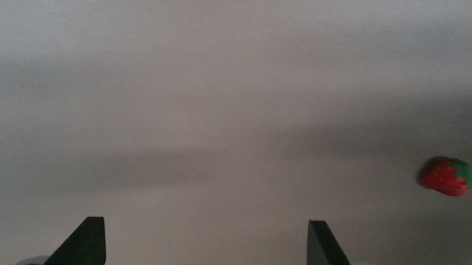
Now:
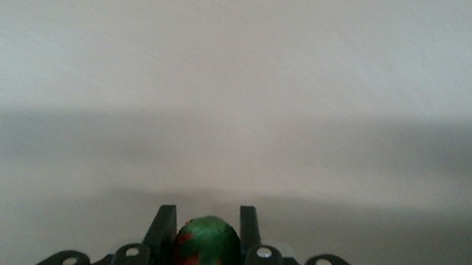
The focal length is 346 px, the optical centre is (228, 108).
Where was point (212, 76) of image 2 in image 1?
[359, 30]
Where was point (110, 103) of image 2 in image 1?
[286, 59]
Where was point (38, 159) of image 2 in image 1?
[236, 105]
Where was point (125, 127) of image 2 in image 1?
[298, 74]
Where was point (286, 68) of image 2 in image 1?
[412, 17]
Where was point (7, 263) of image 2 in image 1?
[221, 179]
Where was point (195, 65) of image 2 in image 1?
[346, 23]
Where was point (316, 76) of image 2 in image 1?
[433, 21]
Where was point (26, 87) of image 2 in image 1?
[222, 54]
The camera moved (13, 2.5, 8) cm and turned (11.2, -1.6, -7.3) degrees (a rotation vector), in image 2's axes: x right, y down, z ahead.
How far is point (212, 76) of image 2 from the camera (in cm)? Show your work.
Match in image 1: (359, 30)
Lens distortion: small
With the camera's turn undone = (359, 30) rotated by (-11.2, 1.6, 7.3) degrees = (372, 116)
Disparity in x = 372 - 212 = 160 px
Pixels from centre = 372 - 228 = 144 px
Depth = (focal length * move right - pixels from centre * move ahead) / disparity = (346 * 13 - 144 * 8) / 160 = (4498 - 1152) / 160 = 3346 / 160 = 20.9 cm
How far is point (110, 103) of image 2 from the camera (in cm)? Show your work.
Match in image 1: (286, 59)
Lens distortion: small
With the camera's turn undone = (286, 59) rotated by (-11.2, 1.6, 7.3) degrees = (297, 135)
Disparity in x = 297 - 110 = 187 px
Pixels from centre = 297 - 228 = 69 px
Depth = (focal length * move right - pixels from centre * move ahead) / disparity = (346 * 13 - 69 * 8) / 187 = (4498 - 552) / 187 = 3946 / 187 = 21.1 cm
